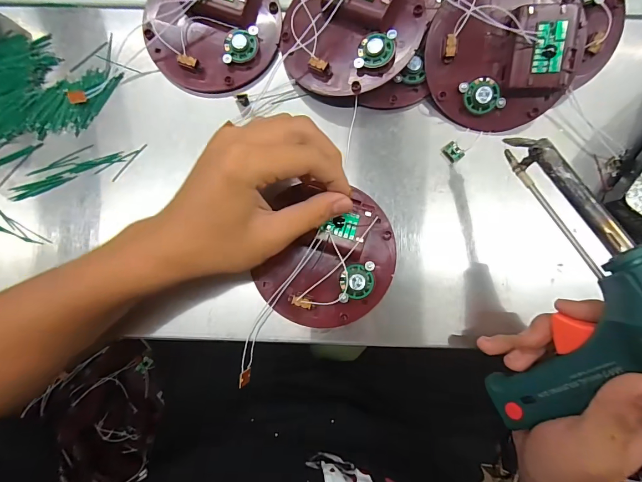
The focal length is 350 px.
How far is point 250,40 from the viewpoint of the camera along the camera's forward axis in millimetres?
299

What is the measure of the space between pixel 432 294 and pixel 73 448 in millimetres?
783

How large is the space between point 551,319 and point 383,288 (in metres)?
0.119

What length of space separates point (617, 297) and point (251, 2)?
1.137 ft

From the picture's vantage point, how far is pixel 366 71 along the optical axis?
0.937ft

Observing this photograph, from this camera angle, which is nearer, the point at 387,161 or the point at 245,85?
the point at 245,85

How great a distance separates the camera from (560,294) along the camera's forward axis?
28.6cm

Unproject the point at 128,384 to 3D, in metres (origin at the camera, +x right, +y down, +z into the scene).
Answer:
(-0.416, 0.311, 0.749)

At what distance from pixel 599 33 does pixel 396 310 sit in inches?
12.88

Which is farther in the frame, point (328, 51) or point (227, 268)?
point (328, 51)

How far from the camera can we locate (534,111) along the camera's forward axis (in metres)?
0.292

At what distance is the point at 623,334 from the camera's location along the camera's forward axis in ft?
0.620

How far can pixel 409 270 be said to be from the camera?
1.416ft

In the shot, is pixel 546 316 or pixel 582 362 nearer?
pixel 582 362

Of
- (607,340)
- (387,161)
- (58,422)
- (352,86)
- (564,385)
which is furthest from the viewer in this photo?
(58,422)

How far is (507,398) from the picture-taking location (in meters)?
0.254

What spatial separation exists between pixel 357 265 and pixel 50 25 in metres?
0.378

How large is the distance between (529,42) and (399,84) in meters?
0.099

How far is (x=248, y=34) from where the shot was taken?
0.986ft

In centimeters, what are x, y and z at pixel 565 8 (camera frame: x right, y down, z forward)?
(18.3, -17.3, 25.7)

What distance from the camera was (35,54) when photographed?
12.33 inches

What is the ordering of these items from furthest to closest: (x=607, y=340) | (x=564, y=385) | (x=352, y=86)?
(x=352, y=86) > (x=564, y=385) > (x=607, y=340)

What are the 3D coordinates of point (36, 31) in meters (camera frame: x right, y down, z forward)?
(-0.269, -0.198, 0.327)
